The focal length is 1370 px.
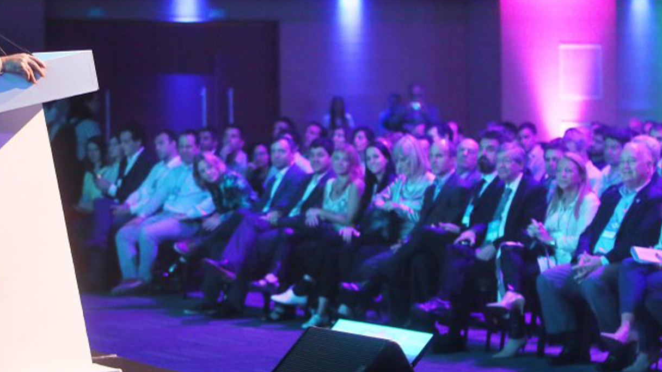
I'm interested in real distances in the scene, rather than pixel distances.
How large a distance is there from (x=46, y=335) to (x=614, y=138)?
560 cm

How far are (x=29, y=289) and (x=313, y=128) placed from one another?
7318 mm

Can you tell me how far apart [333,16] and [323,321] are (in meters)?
7.69

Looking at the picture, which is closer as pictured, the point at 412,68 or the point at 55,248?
the point at 55,248

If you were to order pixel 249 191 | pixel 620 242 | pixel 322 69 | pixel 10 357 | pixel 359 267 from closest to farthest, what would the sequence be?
pixel 10 357 → pixel 620 242 → pixel 359 267 → pixel 249 191 → pixel 322 69

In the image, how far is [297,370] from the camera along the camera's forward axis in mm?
3786

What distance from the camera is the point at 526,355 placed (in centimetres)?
702

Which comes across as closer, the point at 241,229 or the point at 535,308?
the point at 535,308

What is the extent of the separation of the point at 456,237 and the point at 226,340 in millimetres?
1425

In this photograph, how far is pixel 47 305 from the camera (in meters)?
4.22

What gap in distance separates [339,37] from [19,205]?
11260 mm

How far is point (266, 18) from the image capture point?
593 inches

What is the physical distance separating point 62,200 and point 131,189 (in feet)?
3.83

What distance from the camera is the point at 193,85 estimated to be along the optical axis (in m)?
15.3

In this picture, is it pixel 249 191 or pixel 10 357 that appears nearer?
pixel 10 357

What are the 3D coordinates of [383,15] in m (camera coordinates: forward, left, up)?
(15.41, -0.59, 1.93)

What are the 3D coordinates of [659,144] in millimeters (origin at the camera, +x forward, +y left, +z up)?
(8162, -1954, 247)

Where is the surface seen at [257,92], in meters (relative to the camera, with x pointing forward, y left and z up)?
(15.36, 0.83, 1.06)

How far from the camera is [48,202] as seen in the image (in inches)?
168

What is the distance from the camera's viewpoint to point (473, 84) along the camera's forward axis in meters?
15.7

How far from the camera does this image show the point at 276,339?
25.2 feet

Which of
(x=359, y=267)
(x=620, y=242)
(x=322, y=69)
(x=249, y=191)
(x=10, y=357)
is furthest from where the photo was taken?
(x=322, y=69)

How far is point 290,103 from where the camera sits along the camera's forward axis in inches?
597
